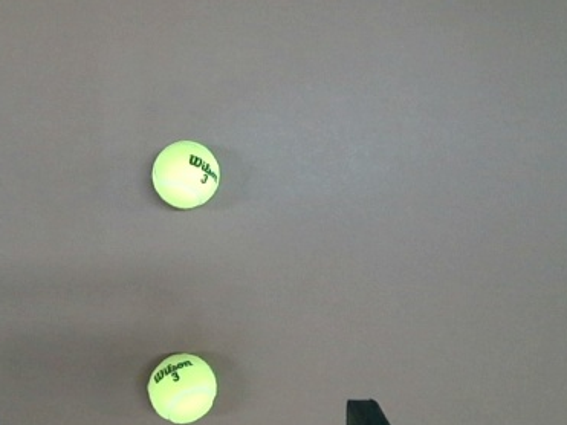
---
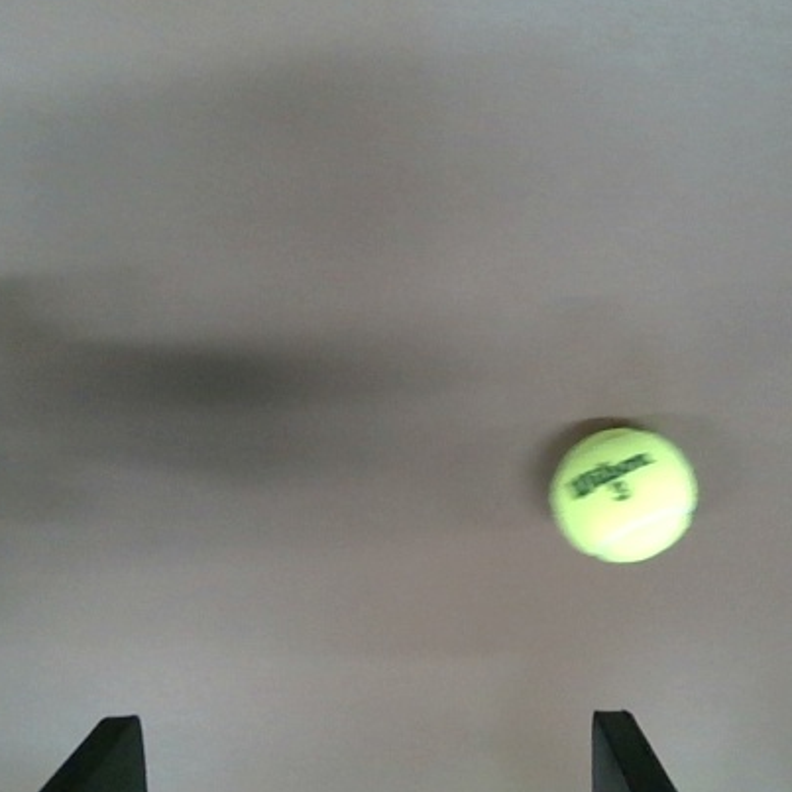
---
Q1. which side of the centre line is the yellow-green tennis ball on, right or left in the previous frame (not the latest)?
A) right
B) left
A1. B

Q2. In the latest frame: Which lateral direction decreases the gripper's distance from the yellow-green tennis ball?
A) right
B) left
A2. A

